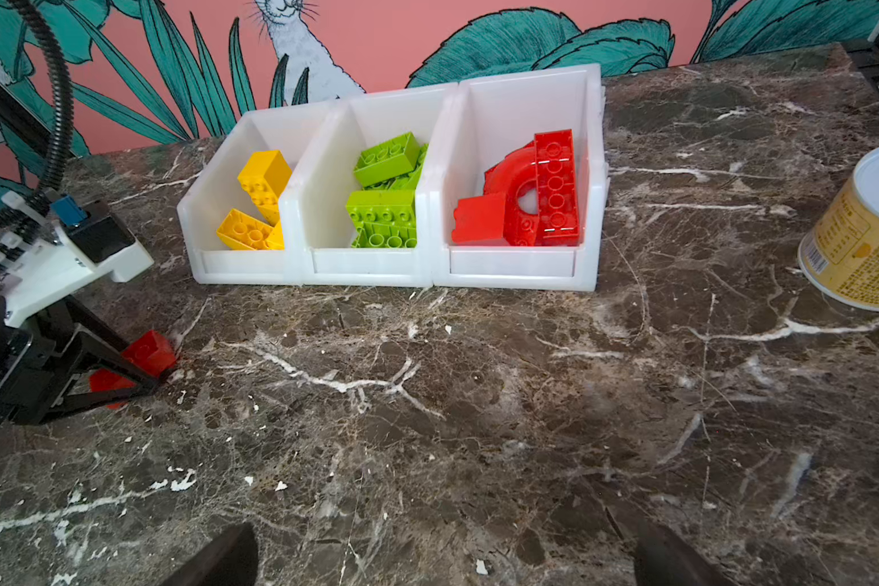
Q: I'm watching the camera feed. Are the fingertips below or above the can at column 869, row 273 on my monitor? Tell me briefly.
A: In the 2D image, the fingertips are below the can at column 869, row 273.
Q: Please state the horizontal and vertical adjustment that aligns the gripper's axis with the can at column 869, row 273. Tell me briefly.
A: Translate 25.8 centimeters to the right and 1.0 centimeters up.
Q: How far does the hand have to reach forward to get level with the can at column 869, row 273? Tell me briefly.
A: 16.0 centimeters from the fingertips.
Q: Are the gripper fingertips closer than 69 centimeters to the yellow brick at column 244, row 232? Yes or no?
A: Yes
